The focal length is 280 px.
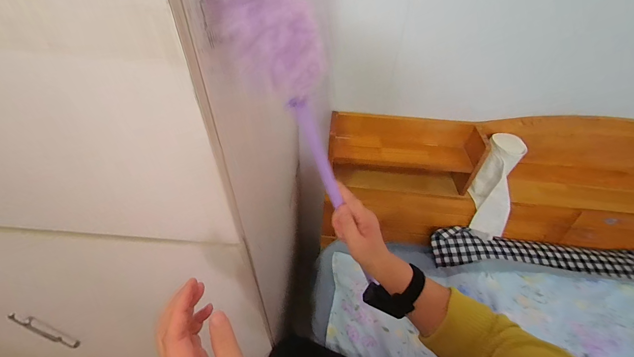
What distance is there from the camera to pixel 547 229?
35.26 inches

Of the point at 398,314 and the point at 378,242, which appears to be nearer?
the point at 378,242

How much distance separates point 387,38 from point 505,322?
64.9 centimetres

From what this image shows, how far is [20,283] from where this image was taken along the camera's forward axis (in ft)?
3.559

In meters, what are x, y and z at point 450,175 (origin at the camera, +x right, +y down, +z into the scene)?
(0.412, -0.010, 0.855)

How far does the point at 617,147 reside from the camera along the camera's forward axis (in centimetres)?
81.0

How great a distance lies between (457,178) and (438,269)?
0.289m

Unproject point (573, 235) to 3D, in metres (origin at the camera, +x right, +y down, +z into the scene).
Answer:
(0.805, 0.180, 0.870)

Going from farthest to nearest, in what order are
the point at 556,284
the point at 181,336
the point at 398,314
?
the point at 556,284 > the point at 398,314 > the point at 181,336

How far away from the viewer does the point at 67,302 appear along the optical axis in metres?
1.175

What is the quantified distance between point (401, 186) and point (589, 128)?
0.546 m

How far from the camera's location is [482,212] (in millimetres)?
861

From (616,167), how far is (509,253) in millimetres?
448

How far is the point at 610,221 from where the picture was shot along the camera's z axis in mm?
922

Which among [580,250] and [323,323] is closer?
[323,323]

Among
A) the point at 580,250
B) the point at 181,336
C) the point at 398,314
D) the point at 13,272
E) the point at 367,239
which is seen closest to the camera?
the point at 181,336

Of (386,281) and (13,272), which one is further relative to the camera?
(13,272)

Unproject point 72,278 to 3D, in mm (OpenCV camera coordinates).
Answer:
(-1025, 416, 1159)

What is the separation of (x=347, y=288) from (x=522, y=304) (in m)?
0.459

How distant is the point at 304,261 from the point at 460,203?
659 millimetres

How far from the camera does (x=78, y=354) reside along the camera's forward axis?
1.293 m

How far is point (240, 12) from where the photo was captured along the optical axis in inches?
9.50

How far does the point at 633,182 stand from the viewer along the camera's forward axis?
89.6cm
